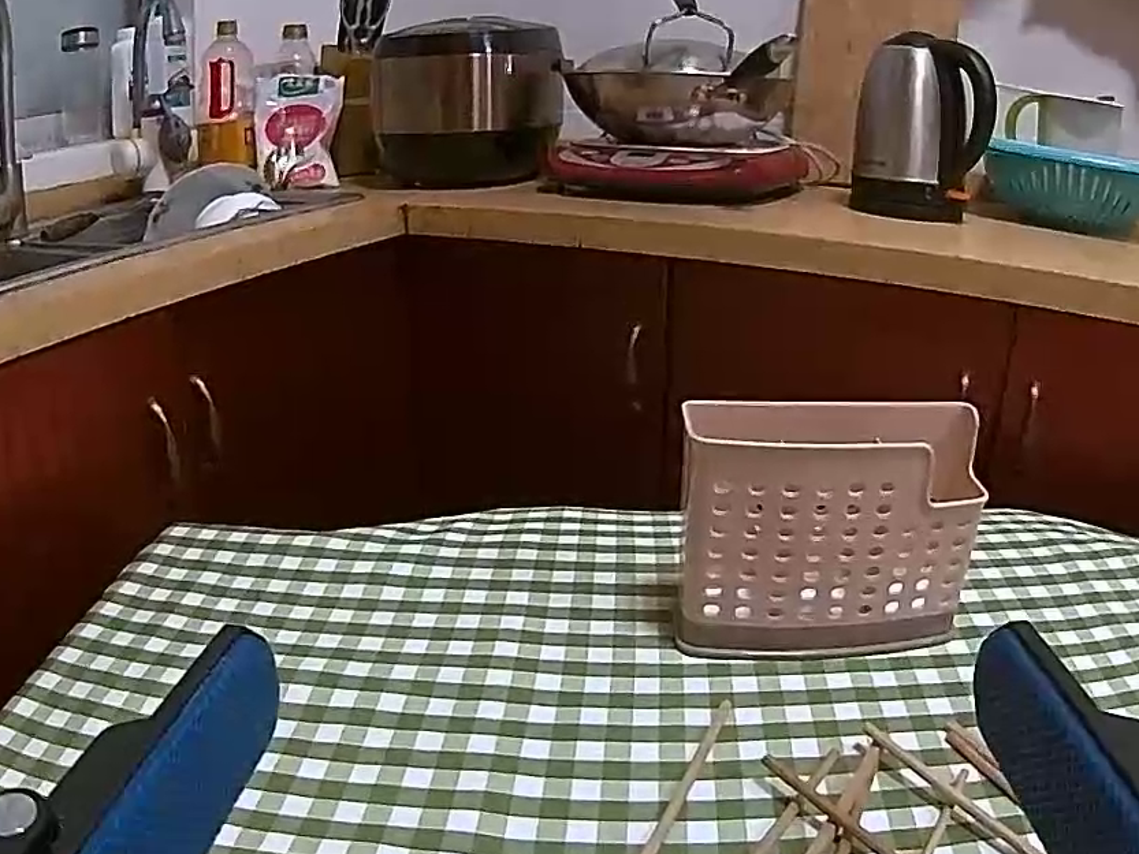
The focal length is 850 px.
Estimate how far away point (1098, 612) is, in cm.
53.1
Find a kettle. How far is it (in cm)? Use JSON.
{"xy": [919, 135], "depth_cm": 94.5}
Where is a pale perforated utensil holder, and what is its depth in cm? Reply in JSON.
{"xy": [829, 525], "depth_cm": 46.8}
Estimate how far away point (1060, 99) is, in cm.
99.4
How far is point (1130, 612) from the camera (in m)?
0.53
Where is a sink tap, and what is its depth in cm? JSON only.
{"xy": [0, 216], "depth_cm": 84.8}
